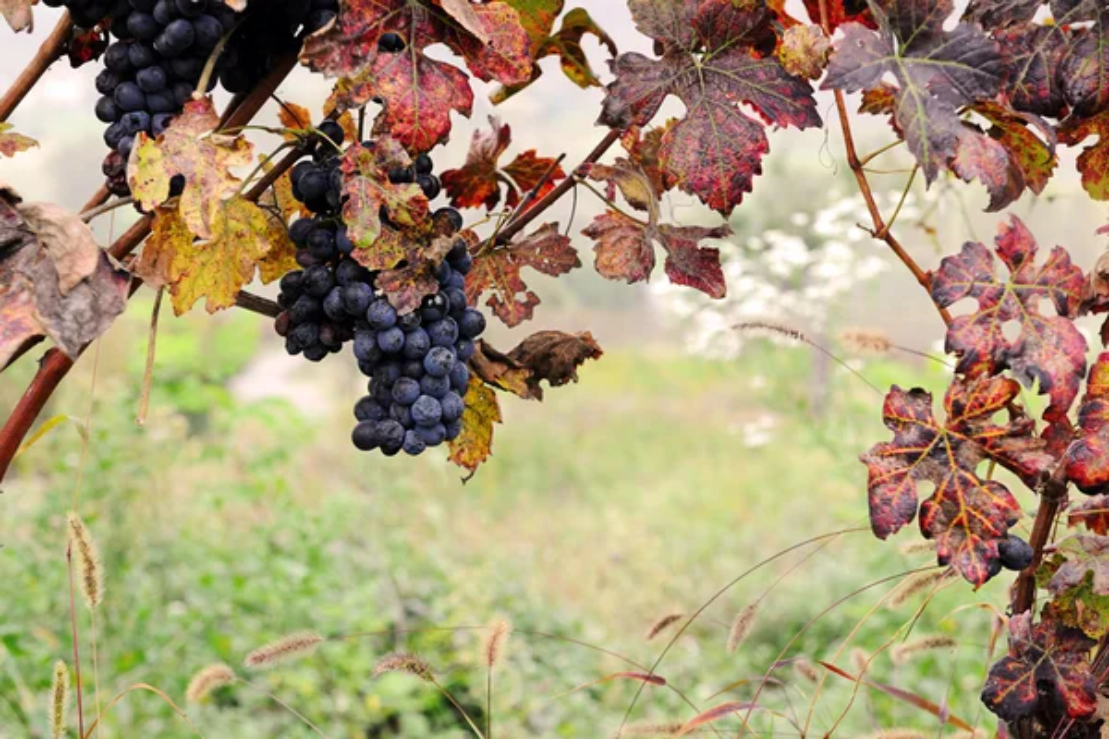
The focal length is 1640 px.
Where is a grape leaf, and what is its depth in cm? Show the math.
Pixel: (952, 470)
Edges: (939, 562), (967, 379)
Apparent size = √((967 - 939)² + (562 - 379)²) = 185 px
Physical size ≈ 10.0 cm
Distance = focal length × physical size / apparent size = 1640 × 10.0 / 185 = 88.6 cm
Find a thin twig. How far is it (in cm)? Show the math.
Pixel: (150, 359)
Edges: (141, 425), (161, 287)
Apparent size = √((161 - 141)² + (425 - 287)²) = 139 px
Physical size ≈ 7.2 cm
Distance = focal length × physical size / apparent size = 1640 × 7.2 / 139 = 84.9 cm
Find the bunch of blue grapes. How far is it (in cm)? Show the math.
Pixel: (368, 314)
Edges: (320, 126), (435, 444)
Apparent size = √((435 - 320)² + (444 - 126)²) = 338 px
Physical size ≈ 18.1 cm
Distance = focal length × physical size / apparent size = 1640 × 18.1 / 338 = 87.8 cm
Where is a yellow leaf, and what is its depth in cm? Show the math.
Pixel: (189, 163)
Edges: (150, 209), (219, 117)
Apparent size = √((219 - 150)² + (209 - 117)²) = 115 px
Physical size ≈ 5.7 cm
Distance = focal length × physical size / apparent size = 1640 × 5.7 / 115 = 81.3 cm
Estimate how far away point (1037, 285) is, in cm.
88.9
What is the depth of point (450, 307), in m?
0.892
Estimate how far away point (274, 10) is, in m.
0.838
